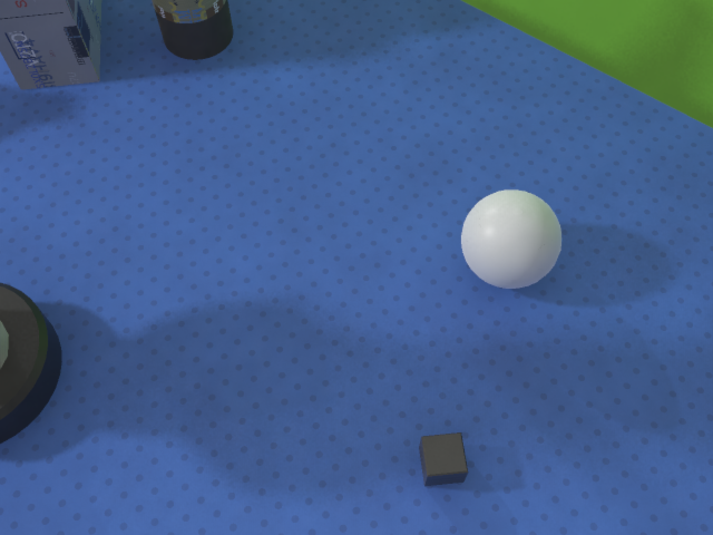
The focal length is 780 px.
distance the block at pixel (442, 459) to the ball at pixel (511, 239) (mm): 144
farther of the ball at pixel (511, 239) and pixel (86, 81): pixel (86, 81)
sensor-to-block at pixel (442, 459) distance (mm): 462
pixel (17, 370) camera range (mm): 480
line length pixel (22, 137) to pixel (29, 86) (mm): 50
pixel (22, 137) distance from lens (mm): 614
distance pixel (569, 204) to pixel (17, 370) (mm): 397
